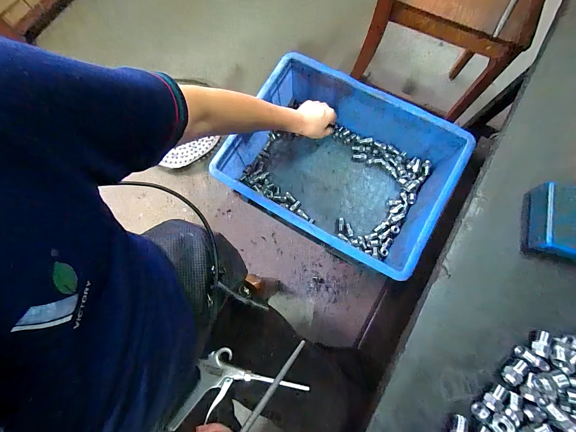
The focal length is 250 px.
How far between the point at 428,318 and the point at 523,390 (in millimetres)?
113

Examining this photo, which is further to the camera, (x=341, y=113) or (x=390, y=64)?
(x=390, y=64)

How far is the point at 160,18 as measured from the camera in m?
1.454

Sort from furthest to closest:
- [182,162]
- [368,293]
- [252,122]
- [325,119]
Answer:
[182,162] > [368,293] > [325,119] > [252,122]

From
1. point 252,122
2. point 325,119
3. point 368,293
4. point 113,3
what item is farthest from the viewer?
point 113,3

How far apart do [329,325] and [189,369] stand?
586mm

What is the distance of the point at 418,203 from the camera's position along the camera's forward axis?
537 mm

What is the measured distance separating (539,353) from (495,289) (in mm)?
75

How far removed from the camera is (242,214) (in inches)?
37.60

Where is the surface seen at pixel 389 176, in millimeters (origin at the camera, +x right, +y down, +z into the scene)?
(235, -91, 577)

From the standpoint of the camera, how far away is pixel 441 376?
0.296m

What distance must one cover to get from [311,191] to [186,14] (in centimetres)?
158.3

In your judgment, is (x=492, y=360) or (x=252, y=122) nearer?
(x=492, y=360)

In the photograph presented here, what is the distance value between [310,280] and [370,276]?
0.686ft

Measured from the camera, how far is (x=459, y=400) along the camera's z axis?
288 millimetres

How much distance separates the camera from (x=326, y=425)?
34.7 cm

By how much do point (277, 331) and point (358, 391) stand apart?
5.60 inches

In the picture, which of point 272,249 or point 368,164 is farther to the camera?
point 272,249

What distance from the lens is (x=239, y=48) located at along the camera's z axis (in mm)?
1494

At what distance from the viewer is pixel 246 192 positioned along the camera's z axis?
45.0 centimetres

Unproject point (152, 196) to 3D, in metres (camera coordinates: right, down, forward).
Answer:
(-0.542, -0.078, 1.003)

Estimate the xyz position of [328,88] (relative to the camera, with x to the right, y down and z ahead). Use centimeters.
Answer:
(8.5, -26.7, 52.3)

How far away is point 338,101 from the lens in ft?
1.781
